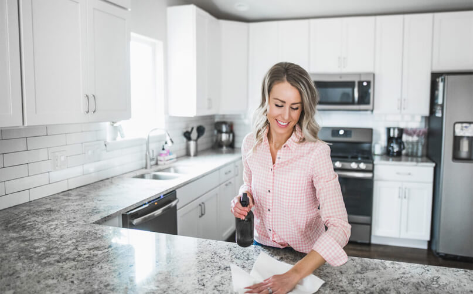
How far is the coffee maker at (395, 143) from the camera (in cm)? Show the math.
Opposite edges: (395, 127), (395, 156)
Physical size ≈ 34.5 cm
Apparent size = 156 - 127 = 29 px
Focal length ≈ 360 px
Distance from the camera = focal length * physical size / apparent size = 360 * 34.5 / 29 = 428.3 cm
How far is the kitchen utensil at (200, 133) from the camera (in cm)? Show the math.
Opposite edges: (198, 125), (198, 139)
Physical size ≈ 16.4 cm
Apparent size = 139 - 125 = 14 px
Distance from the camera = focal length * physical size / apparent size = 360 * 16.4 / 14 = 421.7 cm
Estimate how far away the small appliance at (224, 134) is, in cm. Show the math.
Opposite edges: (224, 120), (224, 148)
Physical size ≈ 36.3 cm
Apparent size = 148 - 120 = 28 px
Distance from the camera = focal length * physical size / apparent size = 360 * 36.3 / 28 = 466.7 cm
